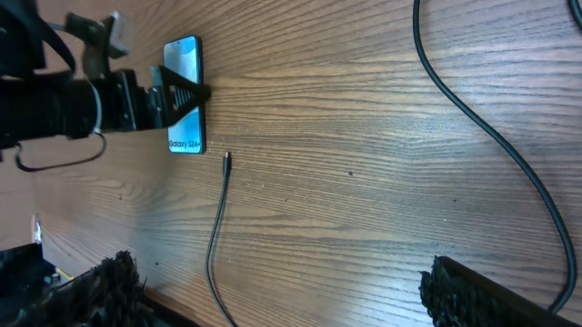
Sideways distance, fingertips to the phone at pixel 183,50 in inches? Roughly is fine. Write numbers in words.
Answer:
Six inches to the left.
